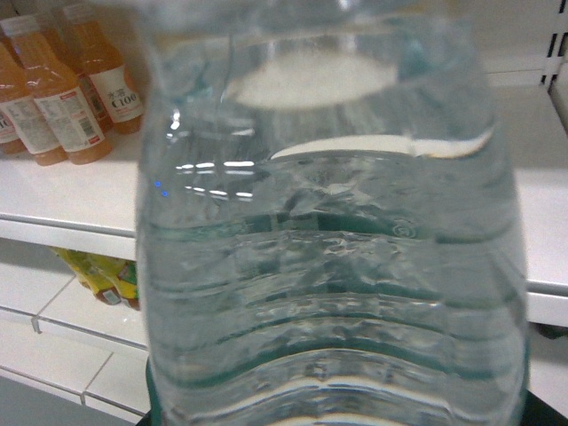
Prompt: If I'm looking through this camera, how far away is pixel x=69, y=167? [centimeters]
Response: 55.2

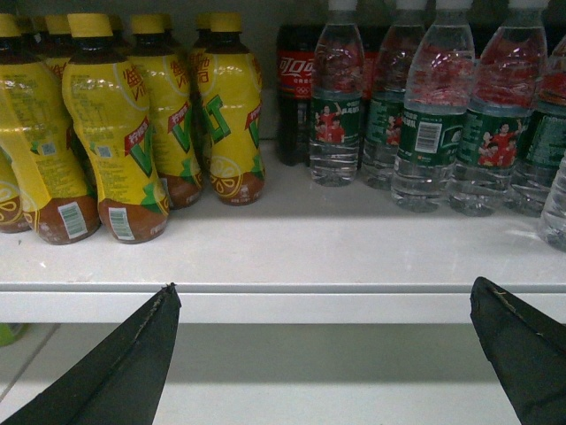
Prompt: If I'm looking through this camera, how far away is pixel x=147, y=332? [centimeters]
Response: 7.9

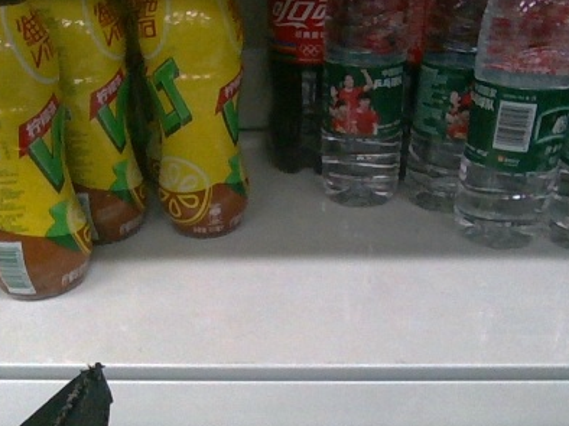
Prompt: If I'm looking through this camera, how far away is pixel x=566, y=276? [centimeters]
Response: 38.3

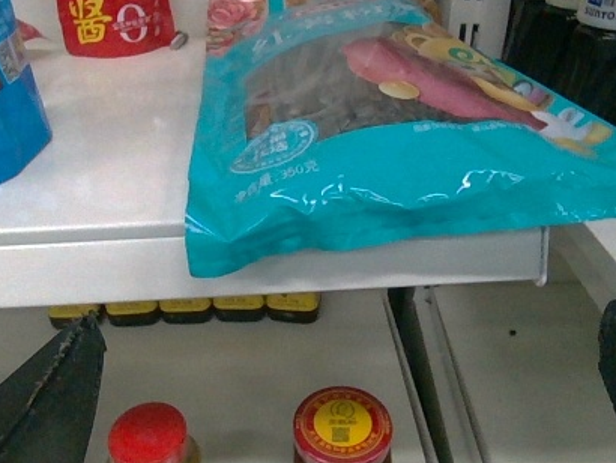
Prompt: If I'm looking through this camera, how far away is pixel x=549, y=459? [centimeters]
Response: 54.8

